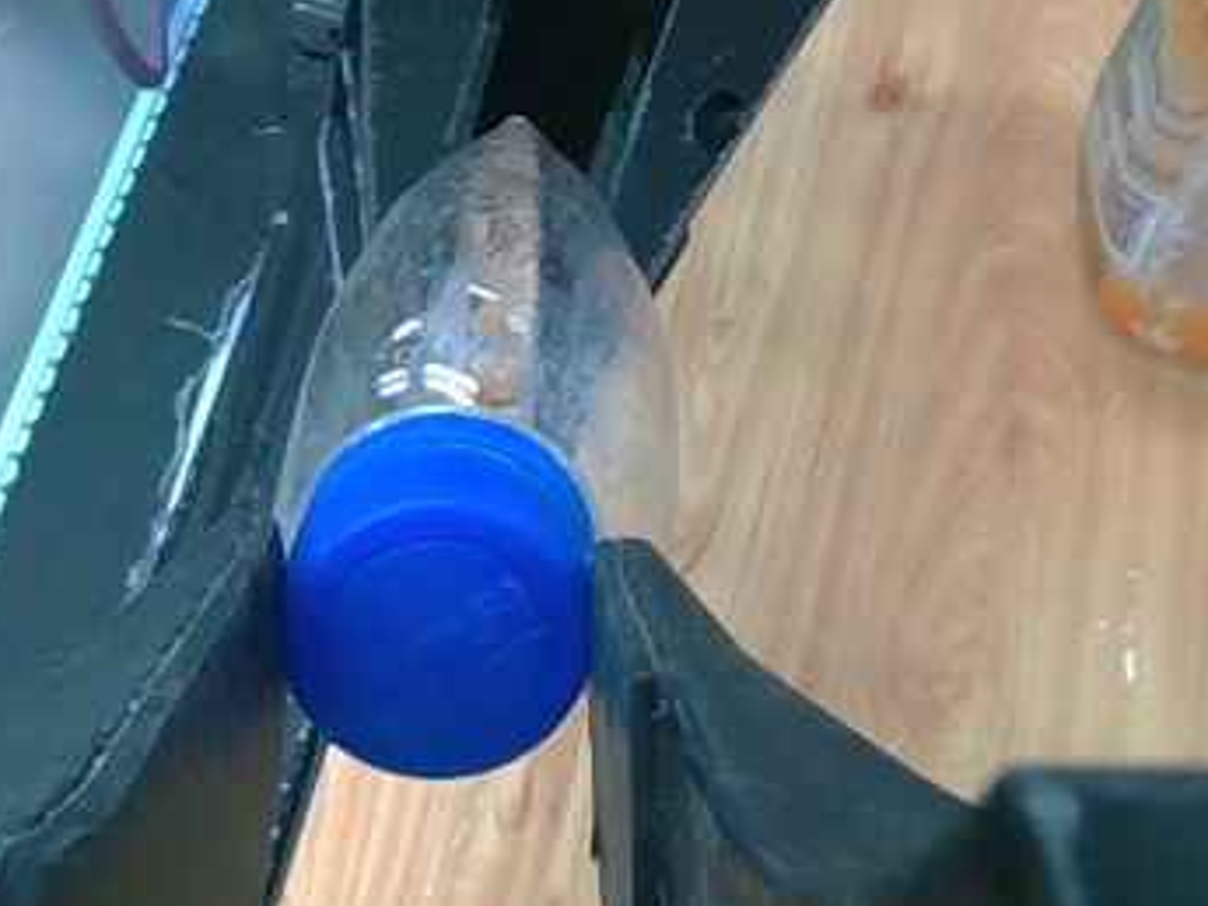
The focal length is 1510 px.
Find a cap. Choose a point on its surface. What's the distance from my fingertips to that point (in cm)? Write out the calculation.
Where the fingertips would meet: pixel (435, 565), depth ≈ 14.9 cm
Cap: pixel (442, 540), depth ≈ 13.4 cm
Ahead = object depth - fingertip depth = 13.4 - 14.9 = -1.5 cm
Right of the fingertips ≈ 0.1 cm
Down from the fingertips ≈ -0.4 cm
Straight-line distance = sqrt(ahead^2 + right^2 + down^2) = sqrt((-1.5)^2 + 0.1^2 + (-0.4)^2) = 1.6 cm
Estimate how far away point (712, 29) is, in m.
0.200
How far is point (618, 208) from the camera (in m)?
0.215
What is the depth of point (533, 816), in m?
0.414
